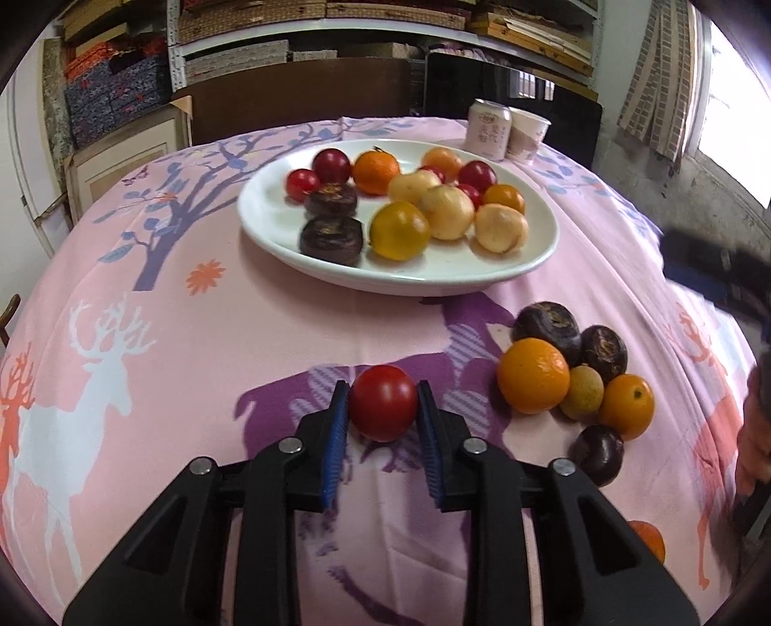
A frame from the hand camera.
<question>With the drink can located at 488,131 as the goal, is the required motion of the cloth located at 164,344 to the left or to the right in the image?</question>
<answer>right</answer>
<question>In the wrist camera image, does the red tomato located at 384,396 need to be moved right or left to be at the paper cup located at 528,127?</question>
<answer>right</answer>
<question>With an aperture of 0.5 inches, is the gripper wide enough for the red tomato located at 384,396?</question>
<answer>no</answer>
<question>right or left: where does the cloth located at 164,344 have to go to get to the white plate located at 458,257?</question>
<answer>right</answer>
<question>Which direction on screen, down or up, brings the drink can located at 488,131 to the cloth located at 164,344?</question>
<answer>down</answer>
<question>The cloth located at 164,344 is fixed. To meet it, should the paper cup located at 528,127 go farther from the camera or closer to the camera? Reply with one of those two words.</question>
<answer>closer</answer>
<question>The red tomato located at 384,396 remains still. In the picture, must the paper cup located at 528,127 travel down or up to get to it?</question>
<answer>down</answer>
